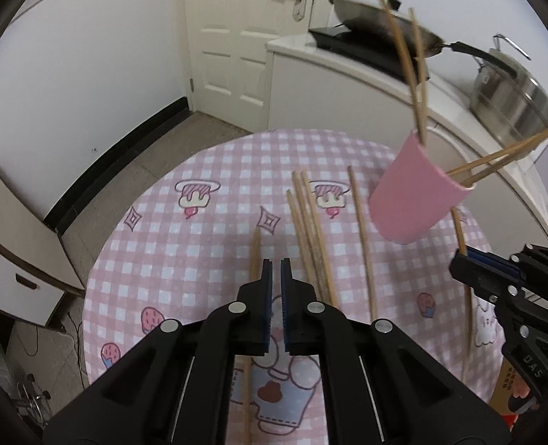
Q: How far does the surface at (x=344, y=162) lie from the point of view of this shot? Tell me briefly.
A: Estimated at 27 centimeters.
Q: How far does the pink checked tablecloth at pixel (x=189, y=254) lie from the point of view of this shot? Tell me briefly.
A: Estimated at 20 centimeters.
Q: How far does the surface at (x=218, y=71) lie from the point of view of this shot? Tell me briefly.
A: Estimated at 106 centimeters.
Q: How far does the surface at (x=391, y=237) lie from the point of view of this shot? Tell me briefly.
A: Estimated at 21 centimeters.
Q: How far does the surface at (x=99, y=195) lie from the point of view of this shot? Tell me briefly.
A: Estimated at 103 centimeters.
